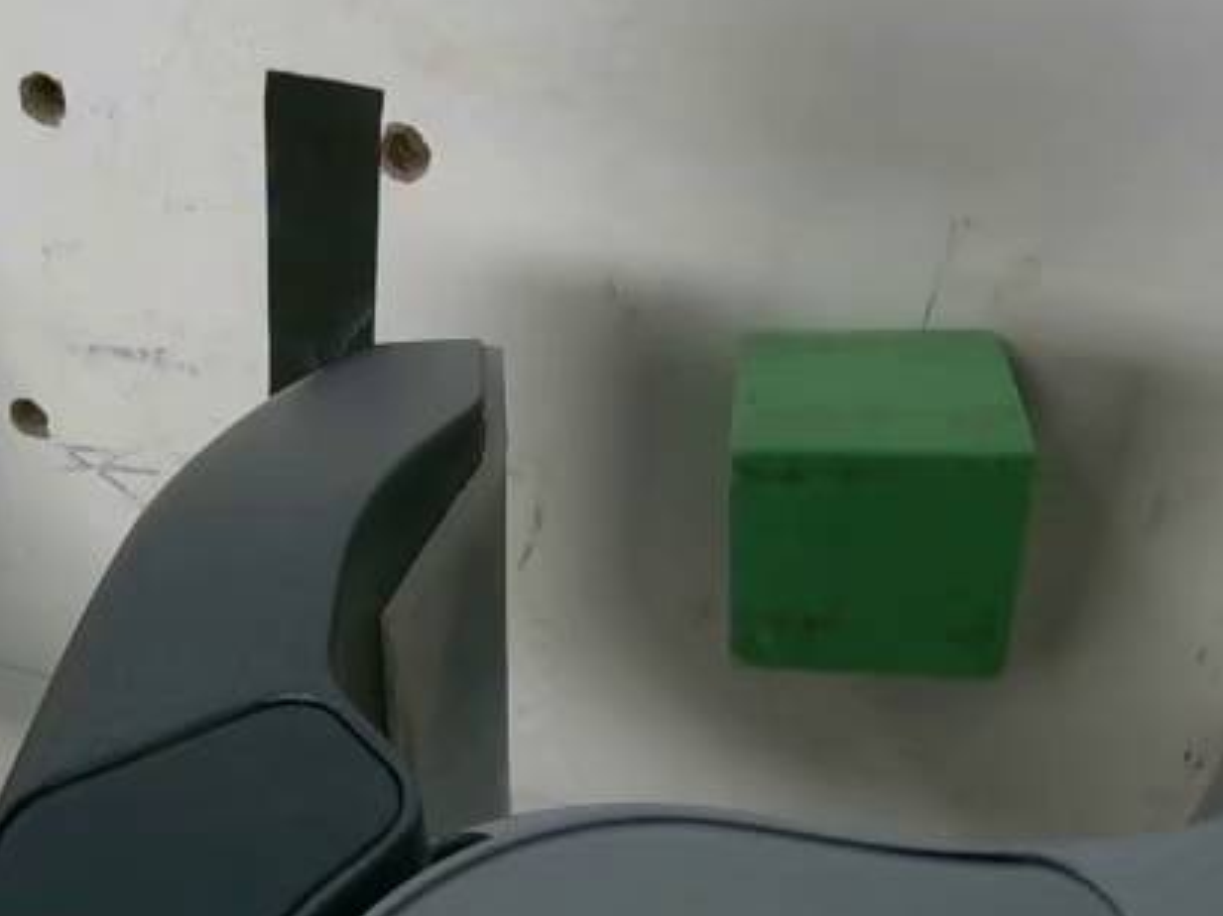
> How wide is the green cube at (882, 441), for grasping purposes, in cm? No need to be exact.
4
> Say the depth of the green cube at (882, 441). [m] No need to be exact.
0.15
